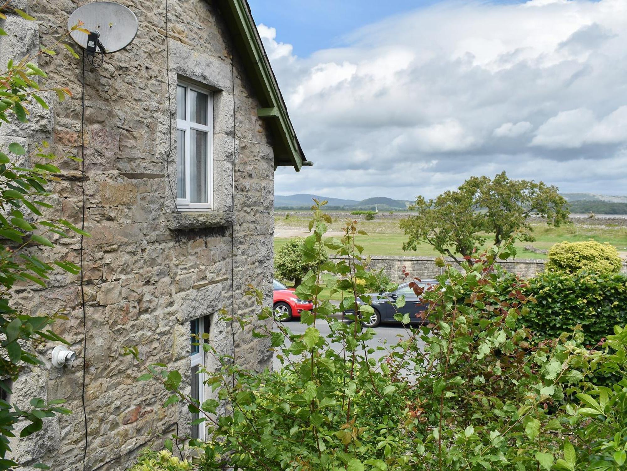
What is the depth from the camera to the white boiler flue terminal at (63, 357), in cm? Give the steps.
Opposite edges: (51, 356), (75, 356)
Actual size parallel to the image plane ≈ 19.4 cm
Size in the image = 75 − 51 = 24 px
Focal length ≈ 460 px
Distance from the camera = focal length × actual size ÷ size in the image = 460 × 19.4 ÷ 24 = 371.8 cm
